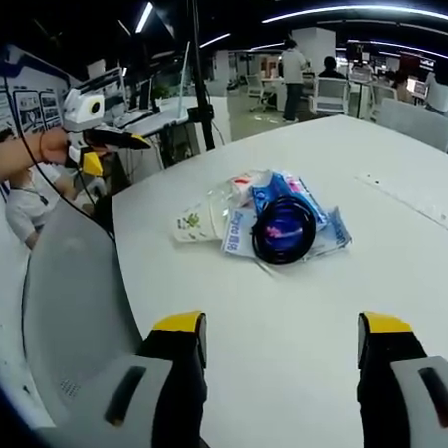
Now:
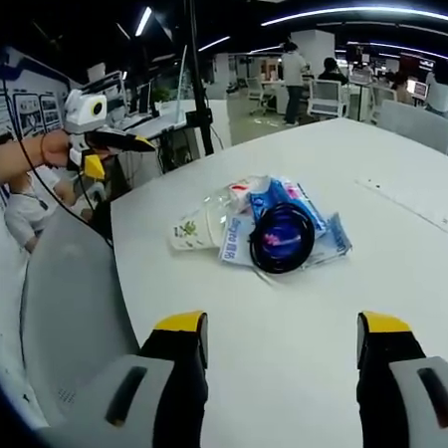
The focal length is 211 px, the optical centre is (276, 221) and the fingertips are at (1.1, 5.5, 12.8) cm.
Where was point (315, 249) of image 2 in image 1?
[315, 241]
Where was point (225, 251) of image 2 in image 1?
[228, 243]
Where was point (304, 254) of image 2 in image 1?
[305, 246]
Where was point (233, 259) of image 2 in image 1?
[236, 250]
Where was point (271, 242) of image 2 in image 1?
[273, 234]
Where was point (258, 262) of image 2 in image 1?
[260, 253]
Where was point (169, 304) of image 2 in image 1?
[172, 295]
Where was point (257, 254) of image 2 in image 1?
[259, 246]
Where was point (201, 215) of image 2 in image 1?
[204, 208]
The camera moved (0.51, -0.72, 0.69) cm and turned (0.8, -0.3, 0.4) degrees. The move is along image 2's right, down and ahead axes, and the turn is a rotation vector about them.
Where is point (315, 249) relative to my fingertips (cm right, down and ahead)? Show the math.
Match in image 1: (315, 241)
Lens distortion: small
Without the rotation = (315, 241) rotated by (-0.8, 0.3, -0.4) degrees = (316, 244)
Shift in y = 244 - 249 = -5 px, too small to triangulate
Depth ≈ 33.7 cm
Right of the camera = (x - centre x) · depth / focal length = (315 - 276) · 33.7 / 211 = 6.2 cm
Down from the camera = (y - centre y) · depth / focal length = (249 - 221) · 33.7 / 211 = 4.5 cm
Offset = (right, down, depth) - fingertips = (6.2, 4.5, 33.7) - (1.1, 5.5, 12.8) = (5.1, -1.0, 20.9) cm
Between the fingers? no
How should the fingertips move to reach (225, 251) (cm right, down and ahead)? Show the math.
Match in image 1: (228, 243)
Lens distortion: small
Without the rotation = (228, 243) rotated by (-0.8, 0.3, -0.4) degrees = (229, 246)
Shift in y = 246 - 251 = -5 px, too small to triangulate
Depth ≈ 32.9 cm
Right of the camera ≈ -8.3 cm
Down from the camera ≈ 4.8 cm
Offset = (right, down, depth) - fingertips = (-8.3, 4.8, 32.9) - (1.1, 5.5, 12.8) = (-9.4, -0.7, 20.1) cm
Between the fingers? no
